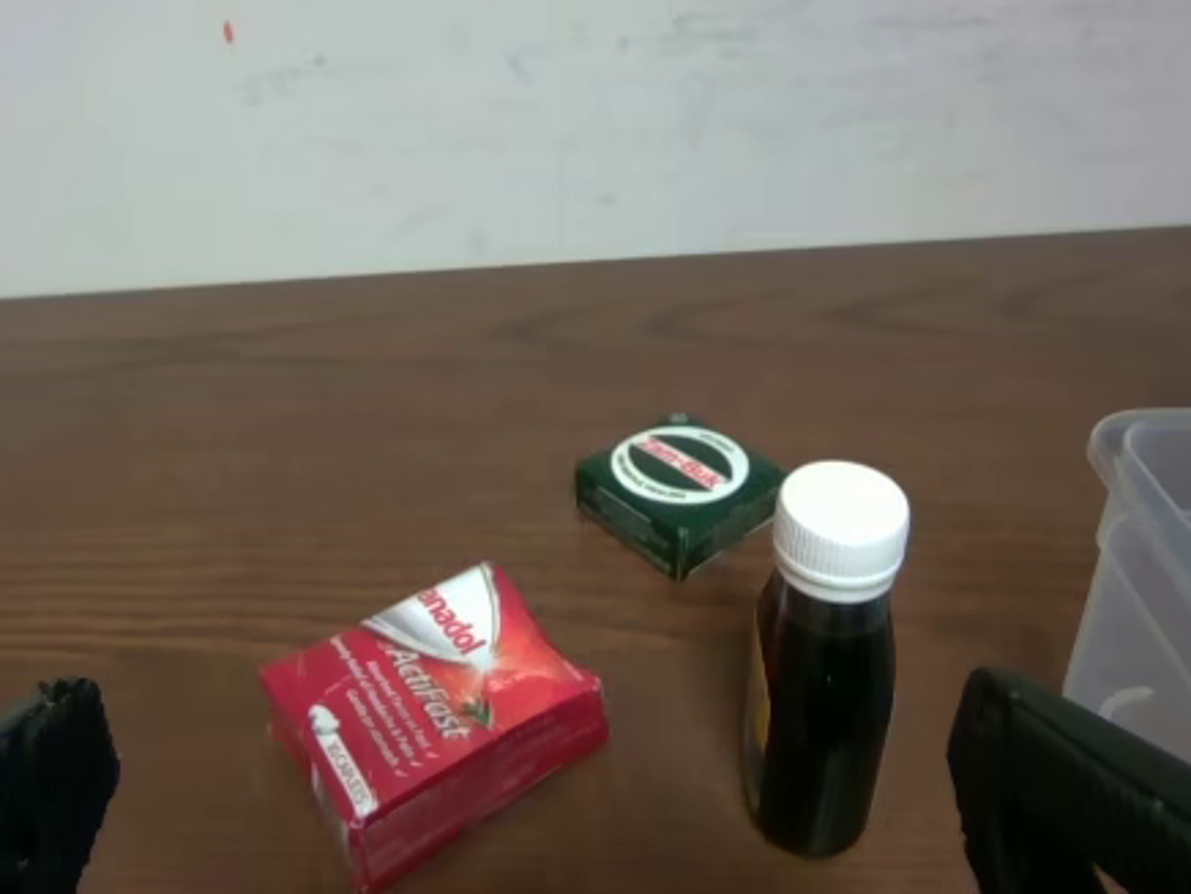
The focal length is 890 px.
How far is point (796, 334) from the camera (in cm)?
50.6
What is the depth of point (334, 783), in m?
0.247
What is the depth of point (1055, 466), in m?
0.388
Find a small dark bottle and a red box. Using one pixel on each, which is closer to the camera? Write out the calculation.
Small dark bottle: pixel (820, 684), depth ≈ 21.8 cm
Red box: pixel (432, 706), depth ≈ 26.2 cm
Comparison: 21.8 < 26.2
Answer: small dark bottle
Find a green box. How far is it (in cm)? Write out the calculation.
Location: (676, 488)
Edges: (621, 444), (741, 534)
Size in pixels = √((741 - 621)² + (534 - 444)²) = 150 px
True size ≈ 6.3 cm
Depth = focal length · true size / size in pixels = 890 · 6.3 / 150 = 37.4 cm
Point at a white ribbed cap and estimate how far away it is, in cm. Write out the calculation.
Location: (839, 507)
Edges: (826, 600), (853, 463)
Size in pixels = √((853 - 826)² + (600 - 463)²) = 140 px
True size ≈ 3.4 cm
Depth = focal length · true size / size in pixels = 890 · 3.4 / 140 = 21.6 cm
